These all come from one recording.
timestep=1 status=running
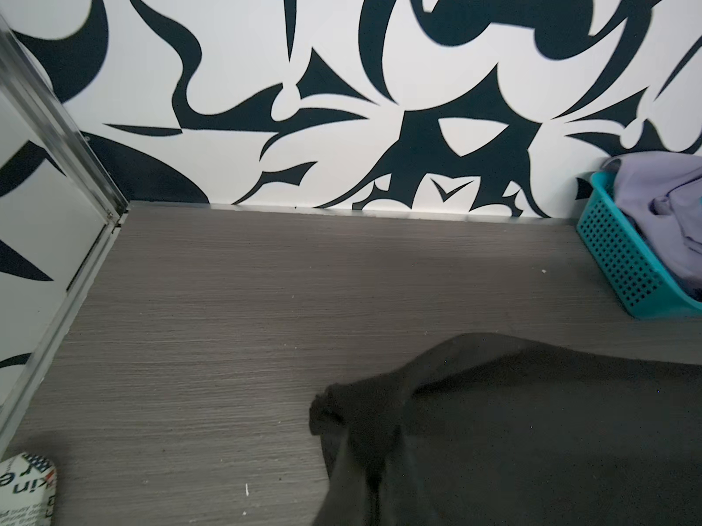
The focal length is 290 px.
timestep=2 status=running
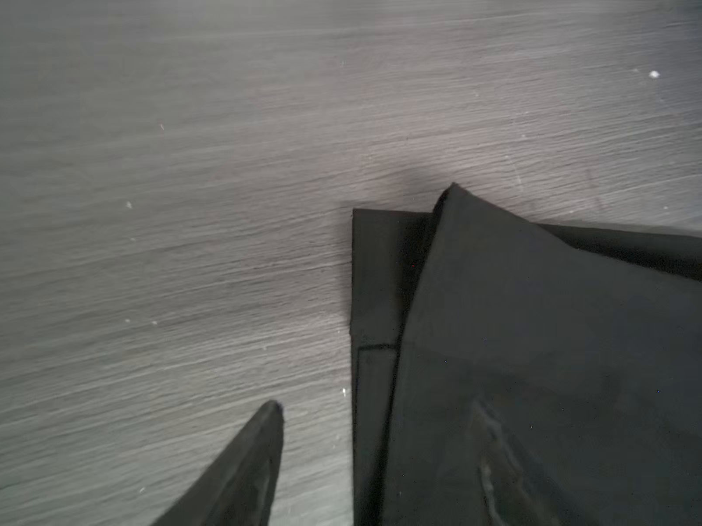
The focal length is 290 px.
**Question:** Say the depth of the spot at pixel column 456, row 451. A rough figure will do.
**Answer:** 181 mm

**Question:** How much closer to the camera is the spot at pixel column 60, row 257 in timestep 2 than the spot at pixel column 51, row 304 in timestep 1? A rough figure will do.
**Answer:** 269 mm

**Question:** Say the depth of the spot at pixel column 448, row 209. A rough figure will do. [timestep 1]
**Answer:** 589 mm

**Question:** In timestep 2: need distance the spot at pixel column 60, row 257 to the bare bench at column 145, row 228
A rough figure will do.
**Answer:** 48 mm

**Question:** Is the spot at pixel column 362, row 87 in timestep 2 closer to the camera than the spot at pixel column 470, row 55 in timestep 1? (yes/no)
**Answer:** Yes

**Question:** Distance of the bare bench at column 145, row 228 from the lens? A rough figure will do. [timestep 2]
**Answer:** 196 mm

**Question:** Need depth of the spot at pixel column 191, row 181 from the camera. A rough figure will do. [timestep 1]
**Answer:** 524 mm

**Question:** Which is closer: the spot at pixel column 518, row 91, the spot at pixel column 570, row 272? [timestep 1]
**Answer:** The spot at pixel column 518, row 91

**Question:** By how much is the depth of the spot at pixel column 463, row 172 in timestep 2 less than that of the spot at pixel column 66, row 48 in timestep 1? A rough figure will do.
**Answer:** 155 mm

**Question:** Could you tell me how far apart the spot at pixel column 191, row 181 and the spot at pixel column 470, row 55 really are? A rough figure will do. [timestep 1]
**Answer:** 478 mm

